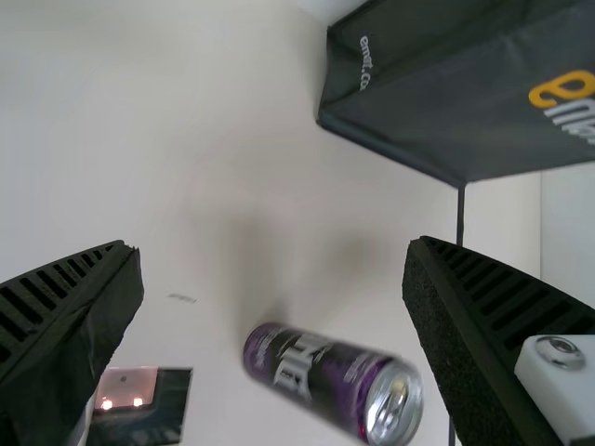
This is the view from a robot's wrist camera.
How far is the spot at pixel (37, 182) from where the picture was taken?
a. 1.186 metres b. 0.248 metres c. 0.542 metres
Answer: b. 0.248 metres
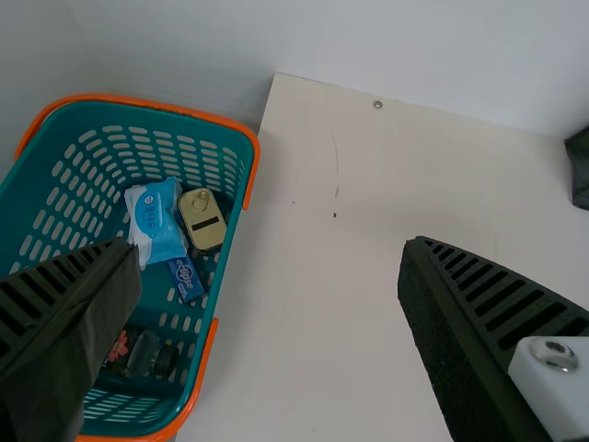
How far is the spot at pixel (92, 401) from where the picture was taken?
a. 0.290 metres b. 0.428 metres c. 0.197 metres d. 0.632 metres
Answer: b. 0.428 metres
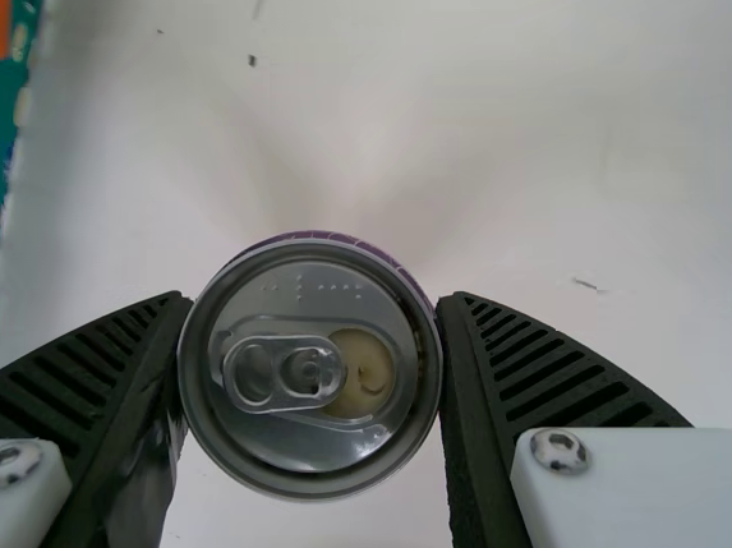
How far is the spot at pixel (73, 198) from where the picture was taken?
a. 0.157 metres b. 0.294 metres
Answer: b. 0.294 metres
